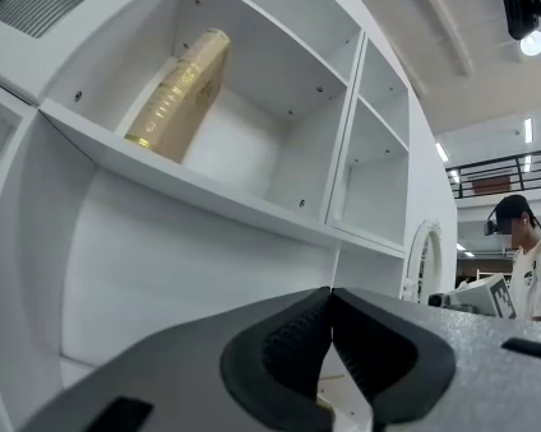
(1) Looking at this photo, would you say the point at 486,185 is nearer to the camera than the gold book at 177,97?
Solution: no
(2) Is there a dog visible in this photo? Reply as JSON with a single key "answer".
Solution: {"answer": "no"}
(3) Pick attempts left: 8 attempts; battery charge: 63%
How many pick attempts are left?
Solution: There are 8 attempts left.
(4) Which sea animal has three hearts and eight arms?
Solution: The octopus has three hearts and eight arms.
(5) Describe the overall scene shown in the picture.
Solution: A dark gripper points toward a white shelving unit, where a gold-coloured book leans in an upper compartment. To the right, a person wearing a dark headset and a light top stands near a white object. Bright ceiling lights and a railing on an upper level are visible in the background.
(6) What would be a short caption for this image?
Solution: Gripper beneath white shelves
